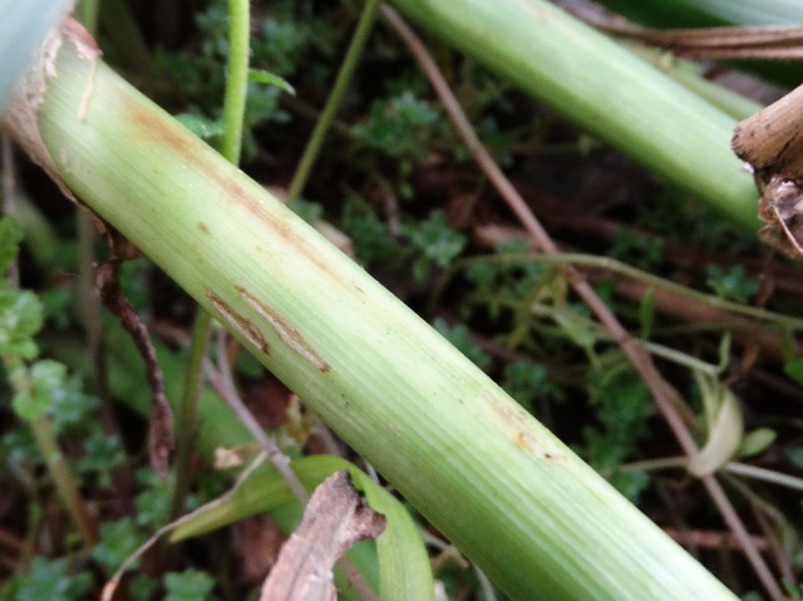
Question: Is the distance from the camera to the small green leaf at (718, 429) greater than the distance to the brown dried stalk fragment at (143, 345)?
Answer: yes

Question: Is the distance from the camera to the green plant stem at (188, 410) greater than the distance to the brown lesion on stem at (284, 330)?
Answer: yes

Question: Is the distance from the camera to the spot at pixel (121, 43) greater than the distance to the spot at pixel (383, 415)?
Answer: yes

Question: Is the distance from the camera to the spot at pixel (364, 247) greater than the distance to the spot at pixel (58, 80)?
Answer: yes

